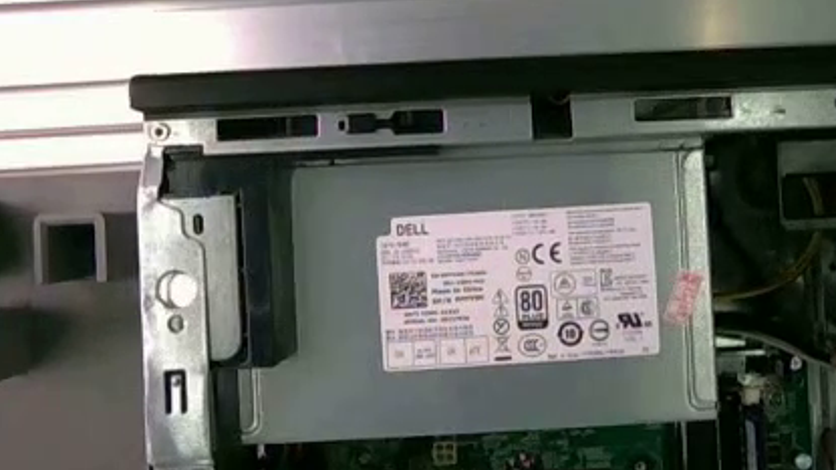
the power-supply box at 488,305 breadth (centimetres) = 7.5
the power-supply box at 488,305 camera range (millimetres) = 222
